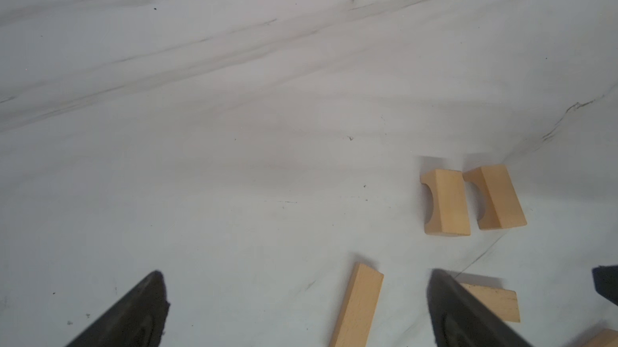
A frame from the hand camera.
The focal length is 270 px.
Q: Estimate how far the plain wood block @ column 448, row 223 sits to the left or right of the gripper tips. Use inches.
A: 5.8in to the right or so.
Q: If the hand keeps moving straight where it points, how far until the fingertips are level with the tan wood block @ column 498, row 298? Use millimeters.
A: Something like 96mm.
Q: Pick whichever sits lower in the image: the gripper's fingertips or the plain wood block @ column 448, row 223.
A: In the image, the gripper's fingertips appear lower than the plain wood block @ column 448, row 223.
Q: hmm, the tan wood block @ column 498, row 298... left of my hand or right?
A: Right!
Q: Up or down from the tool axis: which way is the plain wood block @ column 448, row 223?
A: Go down.
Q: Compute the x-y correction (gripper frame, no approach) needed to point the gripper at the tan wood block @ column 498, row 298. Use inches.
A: Go 7.5in to the right and 6.1in down.
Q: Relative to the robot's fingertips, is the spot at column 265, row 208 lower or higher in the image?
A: In the image, the spot at column 265, row 208 appears higher than the robot's fingertips.
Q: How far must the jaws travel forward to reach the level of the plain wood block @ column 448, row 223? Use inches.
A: Roughly 5.1in.
